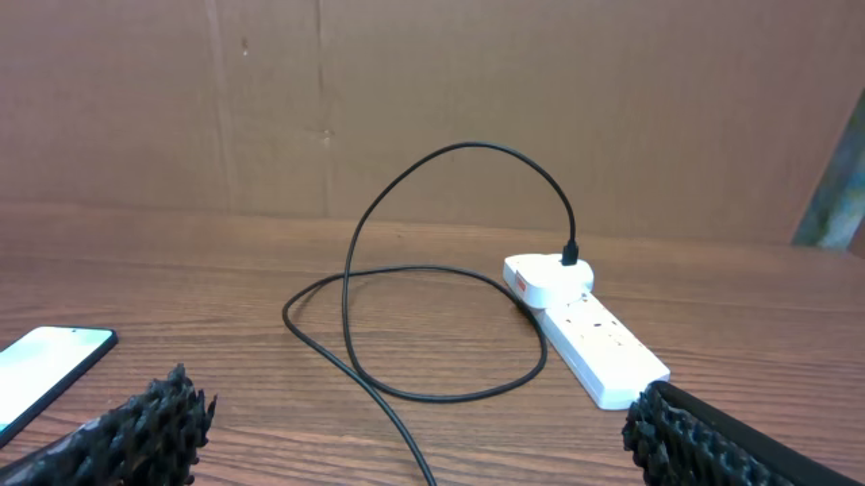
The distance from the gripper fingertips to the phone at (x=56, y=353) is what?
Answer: 0.400 m
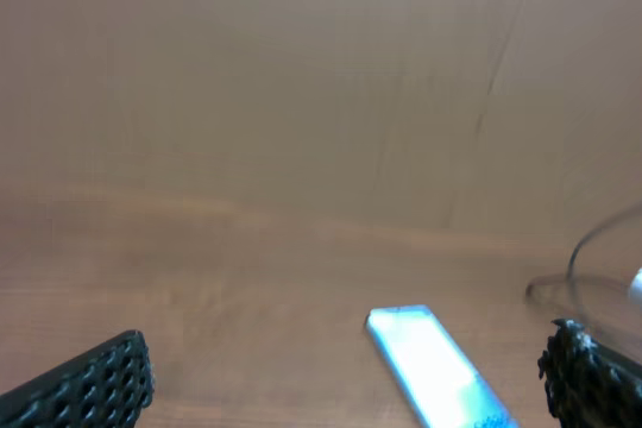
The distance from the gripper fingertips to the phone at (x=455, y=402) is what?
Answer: 0.279 m
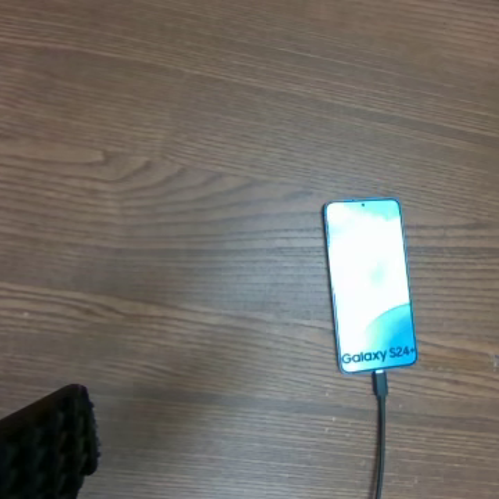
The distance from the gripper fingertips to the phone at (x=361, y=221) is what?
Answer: 0.334 m
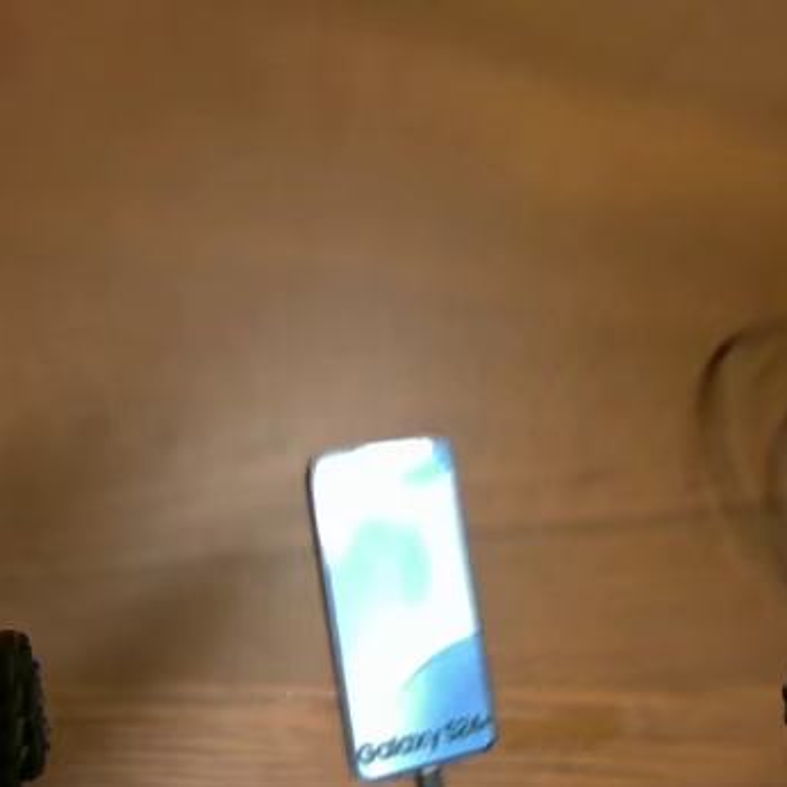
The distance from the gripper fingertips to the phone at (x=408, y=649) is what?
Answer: 0.284 m
